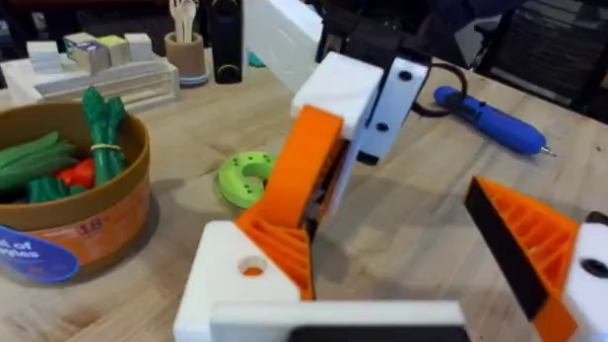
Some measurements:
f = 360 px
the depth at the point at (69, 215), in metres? 0.239 m.
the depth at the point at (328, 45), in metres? 0.210 m.
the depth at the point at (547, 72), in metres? 1.529 m.
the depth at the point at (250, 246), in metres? 0.120 m.
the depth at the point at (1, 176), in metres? 0.266 m.
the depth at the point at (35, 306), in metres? 0.270 m.
